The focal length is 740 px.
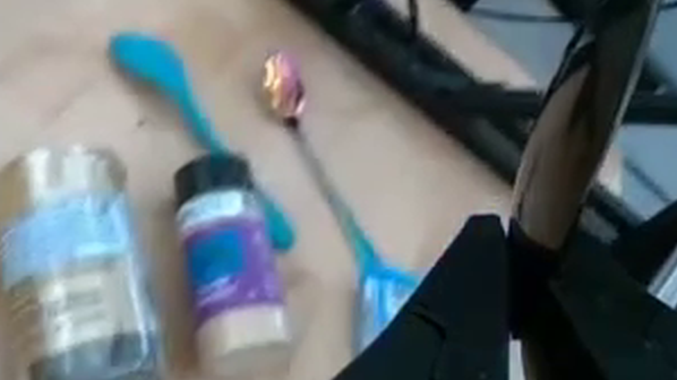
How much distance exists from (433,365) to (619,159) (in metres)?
0.75

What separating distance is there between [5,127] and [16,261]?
10.1 cm

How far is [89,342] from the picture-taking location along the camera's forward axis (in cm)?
32.5

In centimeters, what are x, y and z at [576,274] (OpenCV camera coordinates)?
(2.7, 1.0, 8.3)

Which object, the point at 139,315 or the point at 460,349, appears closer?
the point at 460,349

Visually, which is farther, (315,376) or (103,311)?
(315,376)

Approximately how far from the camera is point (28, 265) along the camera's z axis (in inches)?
13.31

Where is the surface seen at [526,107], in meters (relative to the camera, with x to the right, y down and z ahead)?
(0.152, -0.066, 0.576)

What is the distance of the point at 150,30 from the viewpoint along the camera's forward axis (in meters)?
0.50

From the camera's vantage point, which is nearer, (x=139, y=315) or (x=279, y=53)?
(x=139, y=315)

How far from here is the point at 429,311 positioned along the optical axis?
76mm

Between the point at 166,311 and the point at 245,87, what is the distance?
0.585 feet

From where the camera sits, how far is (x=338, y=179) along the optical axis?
523 mm

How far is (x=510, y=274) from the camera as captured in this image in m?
0.09

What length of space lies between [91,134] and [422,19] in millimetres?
348

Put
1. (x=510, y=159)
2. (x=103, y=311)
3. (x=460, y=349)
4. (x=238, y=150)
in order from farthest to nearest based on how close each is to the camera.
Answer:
(x=510, y=159), (x=238, y=150), (x=103, y=311), (x=460, y=349)

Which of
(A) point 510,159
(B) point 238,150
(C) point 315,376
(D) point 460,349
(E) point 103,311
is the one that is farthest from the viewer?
(A) point 510,159

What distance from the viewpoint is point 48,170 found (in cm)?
35.6

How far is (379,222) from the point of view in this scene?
523mm

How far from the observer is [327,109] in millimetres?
553

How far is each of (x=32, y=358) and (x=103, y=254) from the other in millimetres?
48

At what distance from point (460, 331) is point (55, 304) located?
0.29 m

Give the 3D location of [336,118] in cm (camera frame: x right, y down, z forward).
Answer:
(0.0, -5.4, 55.3)
